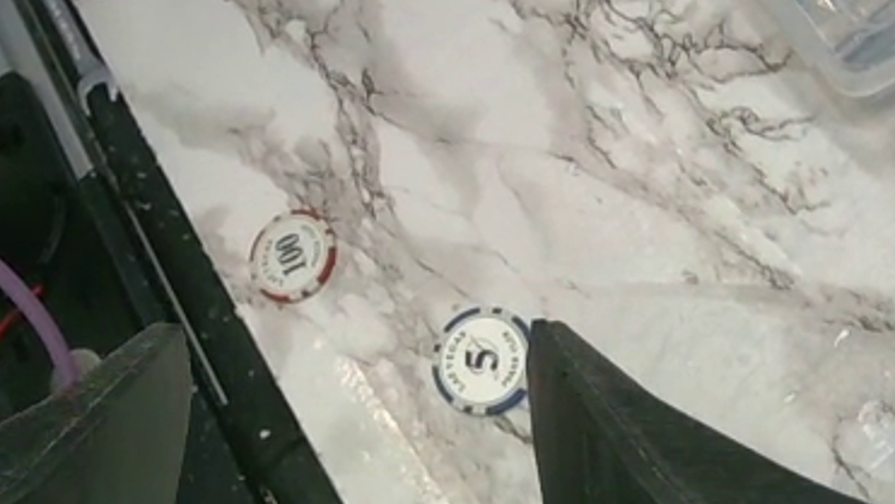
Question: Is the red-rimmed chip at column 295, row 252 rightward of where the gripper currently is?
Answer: No.

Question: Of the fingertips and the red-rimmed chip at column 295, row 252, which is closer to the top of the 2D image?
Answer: The red-rimmed chip at column 295, row 252.

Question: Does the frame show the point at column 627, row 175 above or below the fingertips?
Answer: Above.

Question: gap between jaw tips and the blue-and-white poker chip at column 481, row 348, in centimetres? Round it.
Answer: 20 centimetres.

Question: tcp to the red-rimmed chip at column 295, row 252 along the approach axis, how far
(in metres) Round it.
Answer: 0.16 metres.

